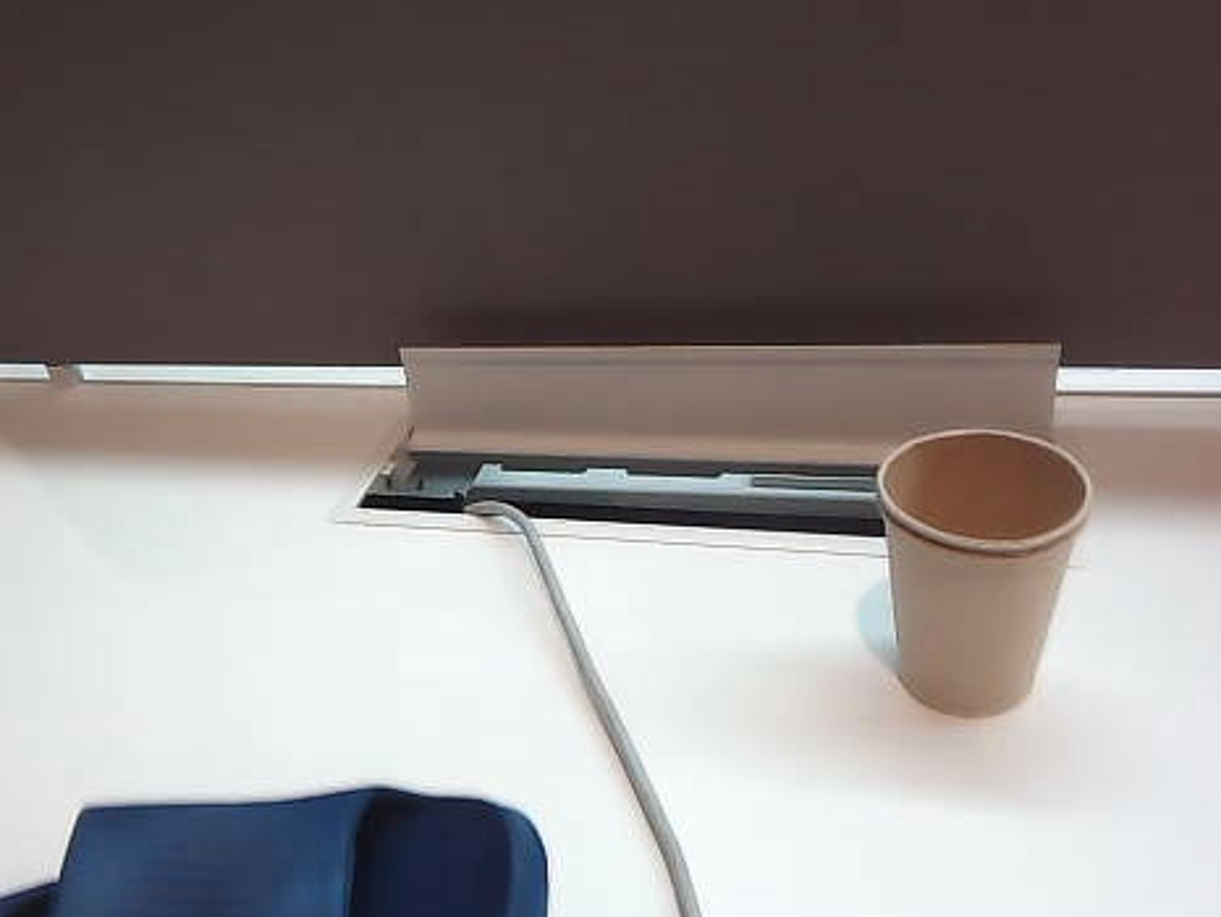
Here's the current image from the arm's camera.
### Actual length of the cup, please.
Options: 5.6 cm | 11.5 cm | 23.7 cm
11.5 cm

